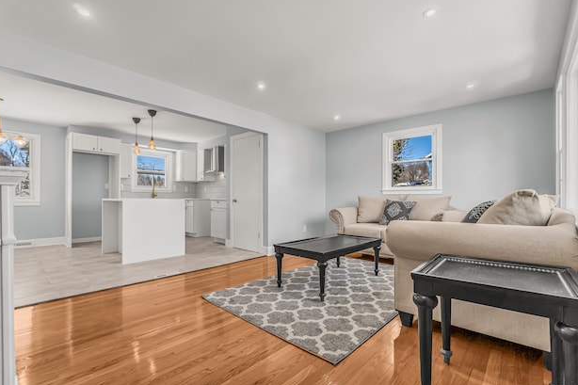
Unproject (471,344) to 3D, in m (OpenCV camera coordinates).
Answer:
(1.18, 0.99, 1.83)

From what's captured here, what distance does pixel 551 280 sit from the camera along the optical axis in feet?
3.76

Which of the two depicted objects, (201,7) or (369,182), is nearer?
(201,7)

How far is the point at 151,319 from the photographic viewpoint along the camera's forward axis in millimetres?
2260

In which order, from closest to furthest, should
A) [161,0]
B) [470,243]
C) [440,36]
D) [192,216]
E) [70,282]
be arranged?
1. [470,243]
2. [161,0]
3. [440,36]
4. [70,282]
5. [192,216]

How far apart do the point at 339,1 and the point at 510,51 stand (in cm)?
192

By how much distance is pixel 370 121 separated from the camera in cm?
523

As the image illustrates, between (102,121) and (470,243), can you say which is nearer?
(470,243)

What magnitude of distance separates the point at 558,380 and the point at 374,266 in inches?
108

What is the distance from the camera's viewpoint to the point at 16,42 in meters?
2.45

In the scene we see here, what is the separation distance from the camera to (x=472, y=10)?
2109 millimetres

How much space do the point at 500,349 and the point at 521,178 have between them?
3.01 metres

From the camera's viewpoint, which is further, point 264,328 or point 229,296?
point 229,296

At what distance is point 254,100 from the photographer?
13.4ft

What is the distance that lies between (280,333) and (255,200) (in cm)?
312

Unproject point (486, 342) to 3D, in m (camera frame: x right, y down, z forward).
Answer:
(1.30, 0.99, 1.86)

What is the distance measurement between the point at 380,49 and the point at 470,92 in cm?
190

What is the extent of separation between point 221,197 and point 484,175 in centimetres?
539

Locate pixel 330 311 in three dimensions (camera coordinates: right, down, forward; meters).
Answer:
(0.35, 0.98, 2.36)

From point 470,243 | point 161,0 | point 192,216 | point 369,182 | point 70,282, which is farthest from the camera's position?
point 192,216

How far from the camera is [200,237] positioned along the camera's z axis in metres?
6.84

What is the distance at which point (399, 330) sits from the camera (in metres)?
2.05

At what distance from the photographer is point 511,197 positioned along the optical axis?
1701 millimetres
